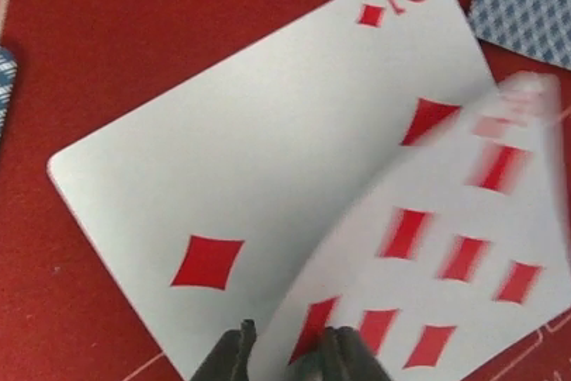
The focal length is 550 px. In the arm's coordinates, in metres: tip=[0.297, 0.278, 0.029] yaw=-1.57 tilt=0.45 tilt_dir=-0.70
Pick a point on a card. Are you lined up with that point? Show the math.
Card: at (206, 194)
Spot straight below the gripper: (290, 356)
Error right in the picture ≈ -0.011 m
Error up in the picture ≈ 0.026 m
Picture right, in the arm's axes = (cos(yaw), sin(yaw)) = (cos(-1.57), sin(-1.57)) = (0.001, -1.000)
Picture up, in the arm's axes = (-sin(yaw), cos(yaw)) = (1.000, 0.001)
Move = error right × picture right + error up × picture up = -0.011 × (0.001, -1.000) + 0.026 × (1.000, 0.001) = (0.026, 0.011) m
Goal = tip + move = (0.297, 0.278) + (0.026, 0.011) = (0.323, 0.289) m
Distance to move = √(0.026² + 0.011²) = 0.028 m
Lined up (within 0.02 m)? 0.028 ≥ 0.02, so no
